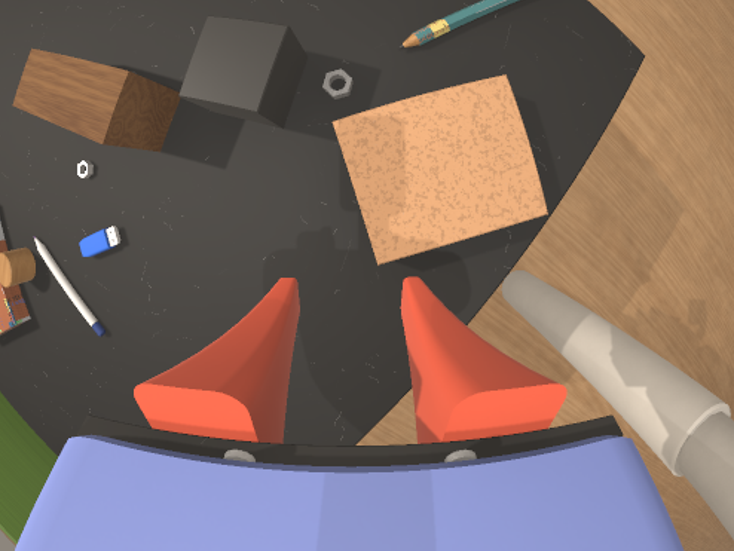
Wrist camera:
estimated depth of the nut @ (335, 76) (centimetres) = 20.1
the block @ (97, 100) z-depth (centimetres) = 15.4
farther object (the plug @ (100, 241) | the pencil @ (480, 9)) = plug
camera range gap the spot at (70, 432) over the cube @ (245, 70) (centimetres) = 13.0
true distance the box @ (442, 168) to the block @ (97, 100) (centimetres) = 20.3
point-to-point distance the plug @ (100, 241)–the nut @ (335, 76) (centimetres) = 21.0
